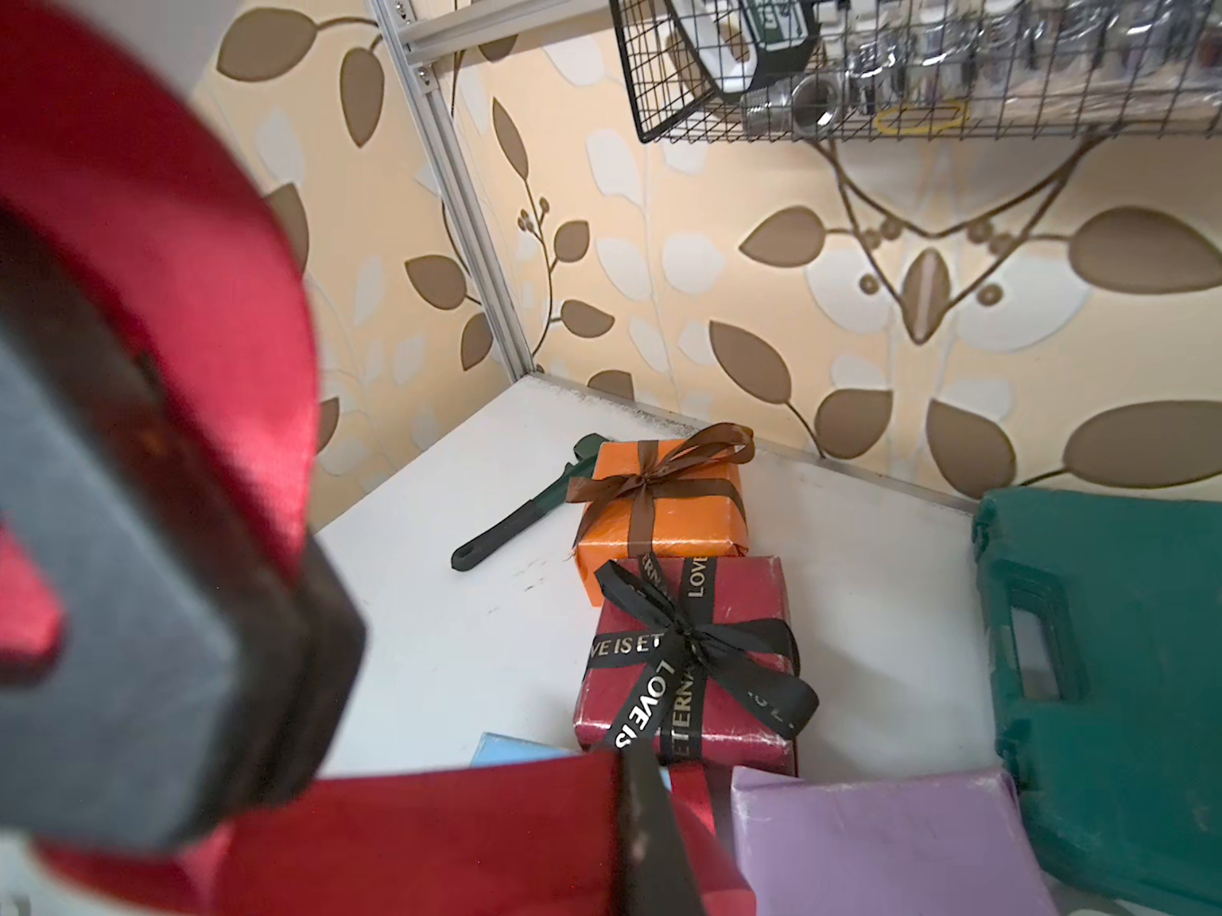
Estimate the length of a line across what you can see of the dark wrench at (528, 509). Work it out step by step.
Physical span: about 22.6 cm
Edges: (459, 571), (606, 441)
Apparent span = sqrt((606 - 459)^2 + (571 - 441)^2) = 196 px
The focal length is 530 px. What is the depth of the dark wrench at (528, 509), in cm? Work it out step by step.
Distance = focal length * physical span / apparent span = 530 * 22.6 / 196 = 61.1 cm
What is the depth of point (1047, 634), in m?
0.371
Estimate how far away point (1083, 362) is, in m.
0.394
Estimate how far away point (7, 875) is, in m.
0.451
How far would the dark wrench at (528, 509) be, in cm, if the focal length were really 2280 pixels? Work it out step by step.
Distance = focal length * physical span / apparent span = 2280 * 22.6 / 196 = 262.9 cm
